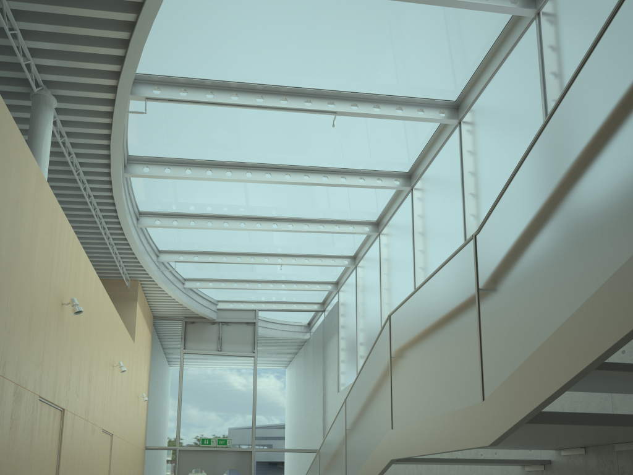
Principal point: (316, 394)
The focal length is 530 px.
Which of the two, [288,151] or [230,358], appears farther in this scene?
[230,358]

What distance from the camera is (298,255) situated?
1165 cm

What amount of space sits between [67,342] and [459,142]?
5.54 m

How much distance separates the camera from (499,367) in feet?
9.08

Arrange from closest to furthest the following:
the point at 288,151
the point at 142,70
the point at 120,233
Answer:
the point at 142,70, the point at 288,151, the point at 120,233

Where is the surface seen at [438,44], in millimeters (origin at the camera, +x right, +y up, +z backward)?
(1371, 3927, -5896)

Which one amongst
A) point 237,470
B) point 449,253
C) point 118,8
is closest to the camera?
point 118,8

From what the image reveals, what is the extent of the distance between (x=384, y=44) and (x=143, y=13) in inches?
103

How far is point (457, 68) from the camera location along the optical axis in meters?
6.27

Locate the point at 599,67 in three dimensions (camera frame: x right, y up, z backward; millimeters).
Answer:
(1139, 1316, -2111)

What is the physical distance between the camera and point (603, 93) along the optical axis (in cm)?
209

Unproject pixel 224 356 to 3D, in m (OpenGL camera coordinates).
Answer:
(-2.54, 1.05, -14.43)

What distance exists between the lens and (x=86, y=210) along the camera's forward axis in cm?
822

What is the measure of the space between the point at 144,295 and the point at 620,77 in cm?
1154

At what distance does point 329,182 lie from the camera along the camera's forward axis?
8.32 m

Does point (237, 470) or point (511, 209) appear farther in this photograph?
point (237, 470)

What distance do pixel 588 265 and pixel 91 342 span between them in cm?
660

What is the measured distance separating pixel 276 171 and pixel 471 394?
20.9 feet

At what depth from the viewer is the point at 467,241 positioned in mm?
3173

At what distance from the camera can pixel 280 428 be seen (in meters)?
14.4

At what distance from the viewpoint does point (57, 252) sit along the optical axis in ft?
18.2

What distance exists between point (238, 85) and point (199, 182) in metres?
2.37

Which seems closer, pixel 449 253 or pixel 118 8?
pixel 118 8
